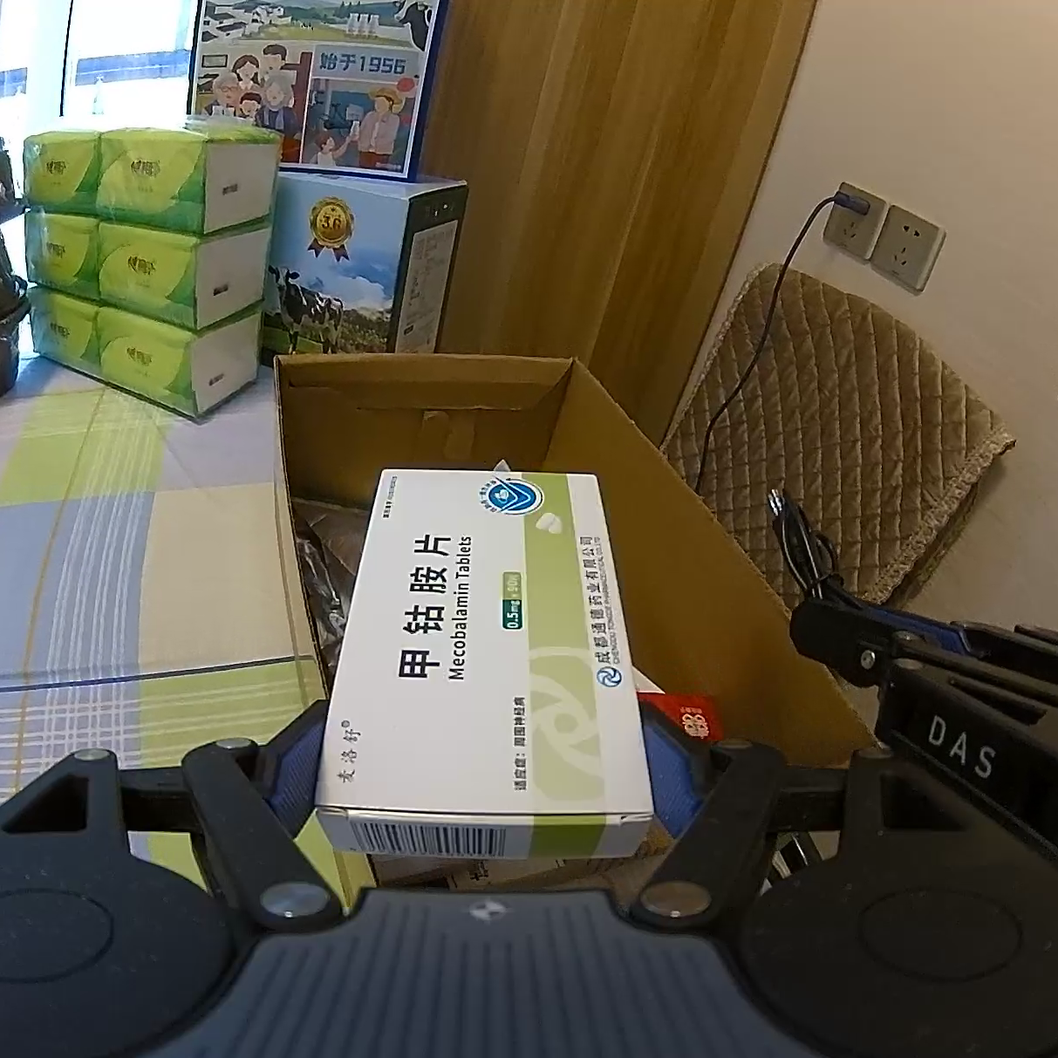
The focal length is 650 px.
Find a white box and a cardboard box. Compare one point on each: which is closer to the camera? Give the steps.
White box: pixel (481, 730), depth ≈ 13.5 cm
Cardboard box: pixel (360, 254), depth ≈ 51.8 cm
Depths: 13.5 < 51.8
Answer: white box
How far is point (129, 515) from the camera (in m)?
0.435
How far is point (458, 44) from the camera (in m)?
0.528
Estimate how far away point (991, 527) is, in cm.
56.8
